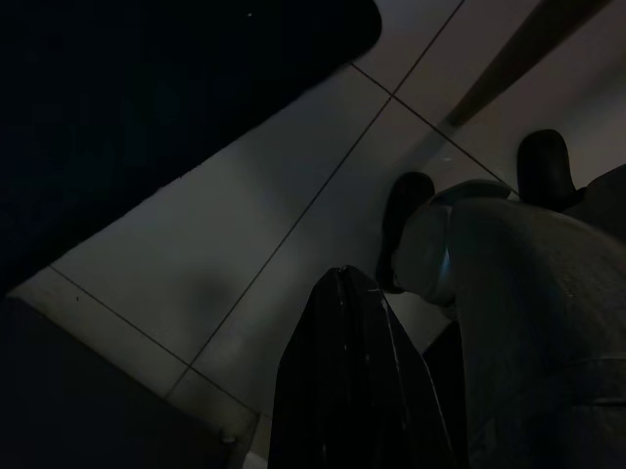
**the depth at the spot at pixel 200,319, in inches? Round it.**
28 inches

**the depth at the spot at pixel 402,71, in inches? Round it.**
24 inches

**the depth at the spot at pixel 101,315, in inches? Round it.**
28 inches

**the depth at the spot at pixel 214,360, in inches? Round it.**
28 inches

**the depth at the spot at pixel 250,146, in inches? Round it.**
25 inches

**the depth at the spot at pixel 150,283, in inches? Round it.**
27 inches

